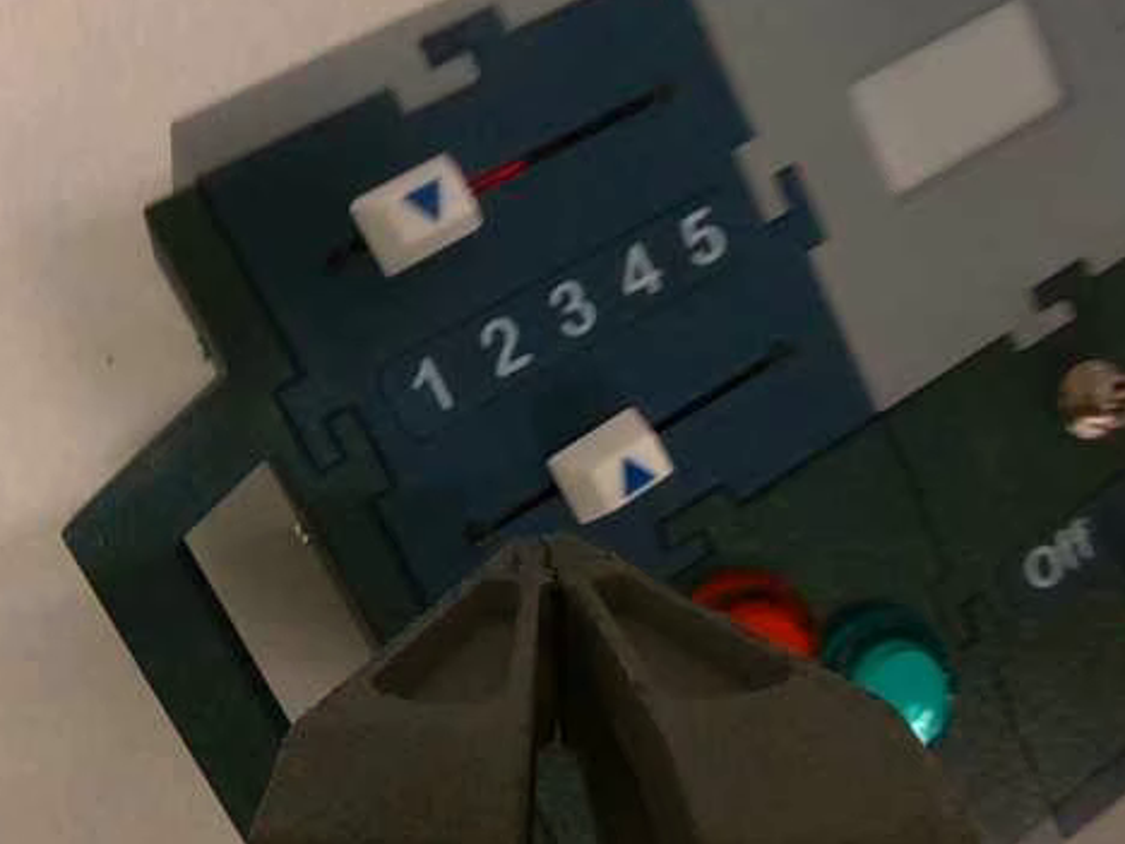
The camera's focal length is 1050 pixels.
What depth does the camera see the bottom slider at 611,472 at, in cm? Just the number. 18.0
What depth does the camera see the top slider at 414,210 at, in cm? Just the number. 16.8
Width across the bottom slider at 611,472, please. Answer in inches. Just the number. 0.8
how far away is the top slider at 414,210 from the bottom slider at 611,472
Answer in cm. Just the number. 5.6
